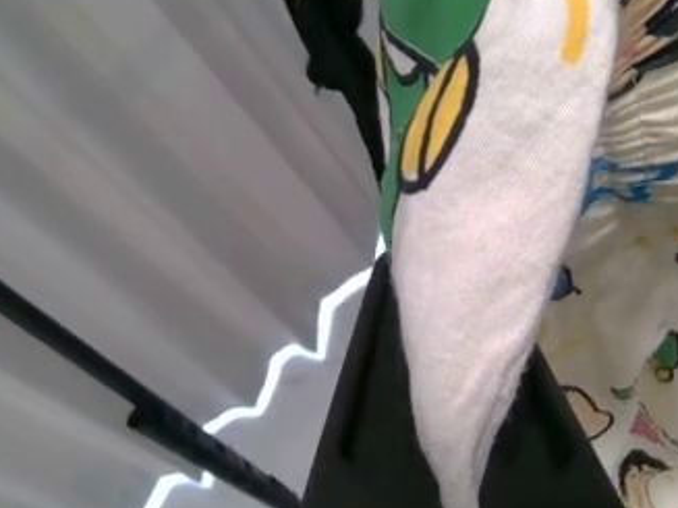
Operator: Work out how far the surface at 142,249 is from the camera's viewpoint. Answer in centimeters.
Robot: 129.3cm
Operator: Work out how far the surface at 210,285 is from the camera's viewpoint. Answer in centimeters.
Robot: 141.8cm
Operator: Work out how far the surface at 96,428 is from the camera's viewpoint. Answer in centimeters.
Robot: 137.8cm
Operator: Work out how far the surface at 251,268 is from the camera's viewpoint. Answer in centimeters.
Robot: 145.6cm
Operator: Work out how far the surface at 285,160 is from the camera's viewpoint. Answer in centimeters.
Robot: 141.1cm
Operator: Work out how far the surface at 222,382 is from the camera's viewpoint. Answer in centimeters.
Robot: 152.4cm
